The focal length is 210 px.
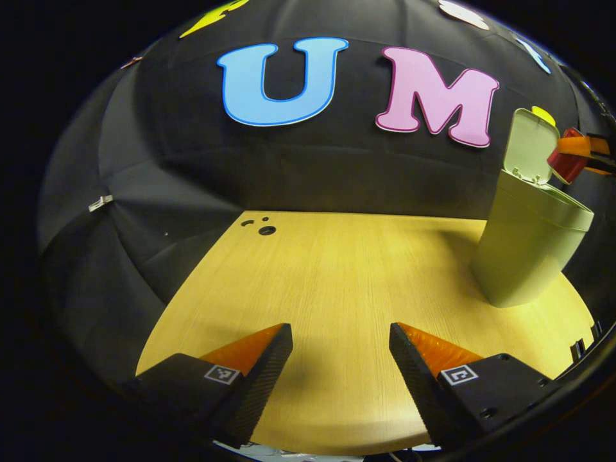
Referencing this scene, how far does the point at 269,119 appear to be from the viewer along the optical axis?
45.2 cm

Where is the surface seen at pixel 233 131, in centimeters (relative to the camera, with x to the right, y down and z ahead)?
(-21.7, -30.8, 48.5)

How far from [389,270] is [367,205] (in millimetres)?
264

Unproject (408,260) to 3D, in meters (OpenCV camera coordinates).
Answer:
(0.247, 0.084, 0.460)

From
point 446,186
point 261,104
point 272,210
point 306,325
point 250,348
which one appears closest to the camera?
point 250,348

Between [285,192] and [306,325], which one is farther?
[285,192]

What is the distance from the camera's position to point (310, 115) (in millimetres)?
443

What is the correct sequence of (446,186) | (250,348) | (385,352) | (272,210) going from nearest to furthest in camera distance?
1. (250,348)
2. (385,352)
3. (446,186)
4. (272,210)

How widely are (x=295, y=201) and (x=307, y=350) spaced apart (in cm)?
49.0

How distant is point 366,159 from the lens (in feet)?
1.68

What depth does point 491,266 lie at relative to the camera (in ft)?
1.00

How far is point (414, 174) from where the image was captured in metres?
0.51

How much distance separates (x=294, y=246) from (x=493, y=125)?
71.1 centimetres

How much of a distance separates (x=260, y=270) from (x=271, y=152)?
0.35 metres

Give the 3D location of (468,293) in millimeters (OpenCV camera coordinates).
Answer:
(348, 159, 332)

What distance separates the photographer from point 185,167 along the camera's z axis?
1.830 ft

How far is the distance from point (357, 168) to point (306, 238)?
264 millimetres

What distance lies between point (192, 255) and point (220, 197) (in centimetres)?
26.8

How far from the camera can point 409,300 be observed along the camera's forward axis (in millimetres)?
352

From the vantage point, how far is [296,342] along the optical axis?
29.4cm

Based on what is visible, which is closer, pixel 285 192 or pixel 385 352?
pixel 385 352

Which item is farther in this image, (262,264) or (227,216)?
(227,216)

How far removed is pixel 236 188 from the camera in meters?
0.63
